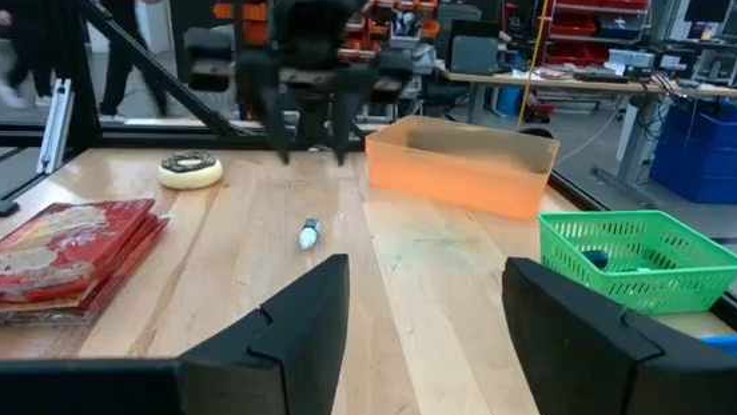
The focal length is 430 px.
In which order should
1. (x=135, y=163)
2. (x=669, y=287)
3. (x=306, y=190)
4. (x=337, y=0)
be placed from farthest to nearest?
(x=135, y=163) > (x=306, y=190) > (x=669, y=287) > (x=337, y=0)

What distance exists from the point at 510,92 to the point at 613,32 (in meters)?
0.959

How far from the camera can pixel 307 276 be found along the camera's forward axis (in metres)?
0.091

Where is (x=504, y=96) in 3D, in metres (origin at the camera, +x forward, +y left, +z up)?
(3.373, -1.080, 0.883)

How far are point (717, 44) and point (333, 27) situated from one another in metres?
4.688

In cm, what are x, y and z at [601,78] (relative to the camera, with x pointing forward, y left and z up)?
(245.3, -136.8, 76.0)

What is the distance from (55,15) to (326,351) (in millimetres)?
766

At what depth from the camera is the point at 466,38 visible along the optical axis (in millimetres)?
2256

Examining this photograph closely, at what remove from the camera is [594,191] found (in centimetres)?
278.8

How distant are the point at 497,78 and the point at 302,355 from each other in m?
2.418

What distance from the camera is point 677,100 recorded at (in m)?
2.613

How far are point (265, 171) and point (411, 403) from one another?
0.461 m

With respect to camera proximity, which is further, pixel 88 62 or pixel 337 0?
pixel 88 62

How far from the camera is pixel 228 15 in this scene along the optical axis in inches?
102.54

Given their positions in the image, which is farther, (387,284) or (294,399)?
(387,284)

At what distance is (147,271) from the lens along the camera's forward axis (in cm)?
41.6

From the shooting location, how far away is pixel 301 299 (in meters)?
0.079

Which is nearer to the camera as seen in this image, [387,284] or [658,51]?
[387,284]

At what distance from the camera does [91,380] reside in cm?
3.6

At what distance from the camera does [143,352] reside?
0.326 metres

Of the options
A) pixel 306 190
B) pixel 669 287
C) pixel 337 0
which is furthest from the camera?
pixel 306 190

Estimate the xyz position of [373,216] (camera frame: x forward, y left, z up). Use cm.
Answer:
(54.7, -0.6, -1.2)

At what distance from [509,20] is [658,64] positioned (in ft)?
4.024
